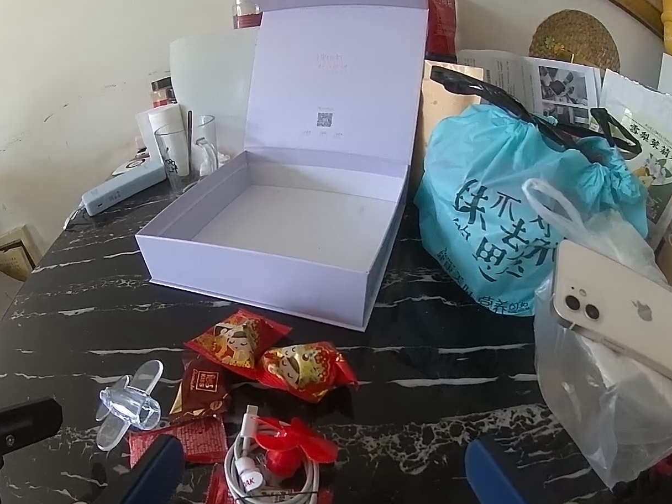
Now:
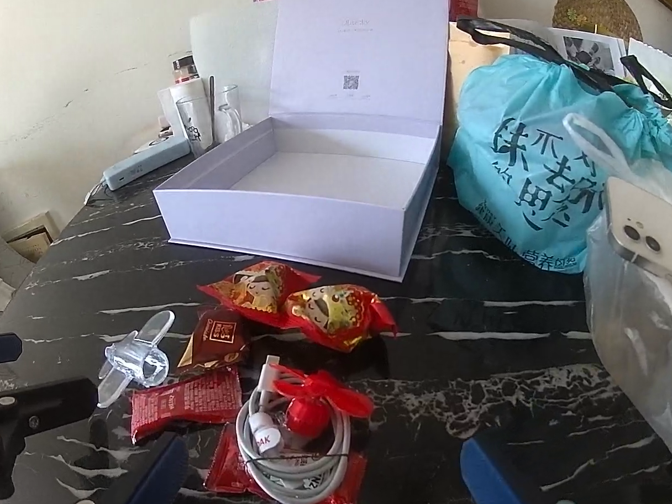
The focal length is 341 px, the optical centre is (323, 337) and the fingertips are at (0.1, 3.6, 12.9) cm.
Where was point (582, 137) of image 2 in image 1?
[539, 202]
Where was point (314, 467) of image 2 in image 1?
[291, 503]
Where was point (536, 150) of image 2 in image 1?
[495, 212]
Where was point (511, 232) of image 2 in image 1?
[468, 280]
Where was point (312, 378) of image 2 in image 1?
[286, 429]
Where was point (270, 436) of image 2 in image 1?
[254, 478]
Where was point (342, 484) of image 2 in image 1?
out of view
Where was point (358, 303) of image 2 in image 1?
[325, 361]
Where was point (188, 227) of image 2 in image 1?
[167, 273]
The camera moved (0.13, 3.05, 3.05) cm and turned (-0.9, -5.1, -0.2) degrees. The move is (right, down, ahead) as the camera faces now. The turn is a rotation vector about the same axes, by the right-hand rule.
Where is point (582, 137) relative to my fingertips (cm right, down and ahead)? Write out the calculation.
Same point in image 1: (539, 202)
Lens distortion: too large to triangulate
Depth ≈ 13.7 cm
Right of the camera ≈ 16.2 cm
Down from the camera ≈ -12.5 cm
Offset = (right, down, depth) − fingertips = (16.2, -12.5, 13.7) − (0.1, 3.6, 12.9) = (16.1, -16.1, 0.8) cm
Between the fingers? no
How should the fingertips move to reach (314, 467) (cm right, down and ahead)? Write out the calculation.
Same point in image 1: (291, 503)
Lens distortion: too large to triangulate
Depth ≈ 14.0 cm
Right of the camera ≈ -0.4 cm
Down from the camera ≈ 5.6 cm
Offset = (right, down, depth) − fingertips = (-0.4, 5.6, 14.0) − (0.1, 3.6, 12.9) = (-0.5, 2.0, 1.1) cm
Between the fingers? no
